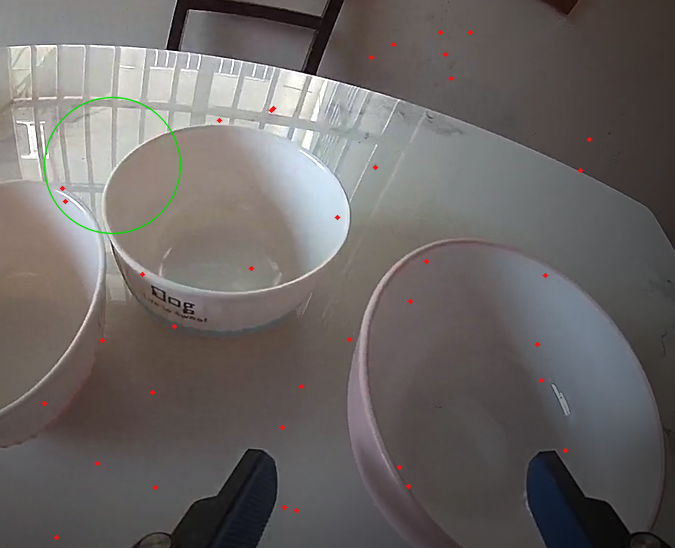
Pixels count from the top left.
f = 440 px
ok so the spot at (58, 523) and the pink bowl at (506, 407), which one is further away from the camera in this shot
The pink bowl at (506, 407).
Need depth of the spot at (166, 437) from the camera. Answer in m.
Roughly 0.174 m.
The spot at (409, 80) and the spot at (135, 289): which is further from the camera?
The spot at (409, 80).
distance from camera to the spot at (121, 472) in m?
Roughly 0.158 m.
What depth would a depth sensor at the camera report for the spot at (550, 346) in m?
Roughly 0.198 m.
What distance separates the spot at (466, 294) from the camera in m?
Roughly 0.195 m.
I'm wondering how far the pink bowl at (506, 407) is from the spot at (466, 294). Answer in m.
Roughly 0.066 m.
